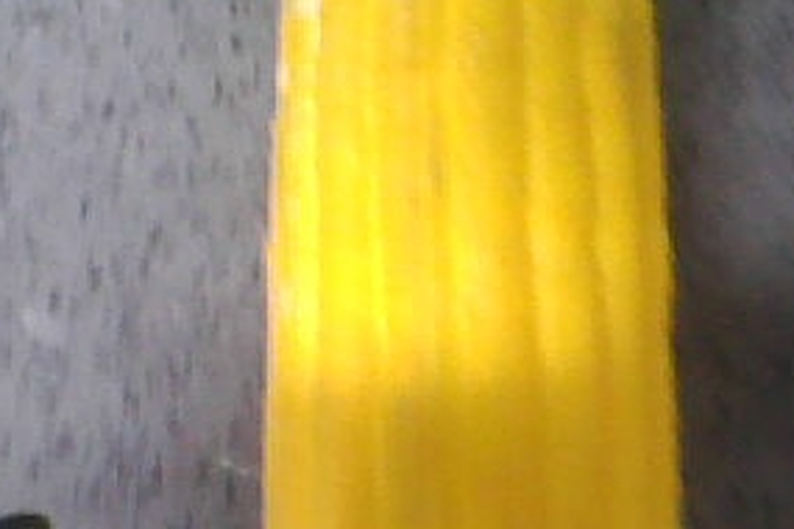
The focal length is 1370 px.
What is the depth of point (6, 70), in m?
0.209
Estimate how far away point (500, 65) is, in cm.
16.7
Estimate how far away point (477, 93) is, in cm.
16.6
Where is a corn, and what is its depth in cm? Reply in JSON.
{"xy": [475, 480], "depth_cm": 15.7}
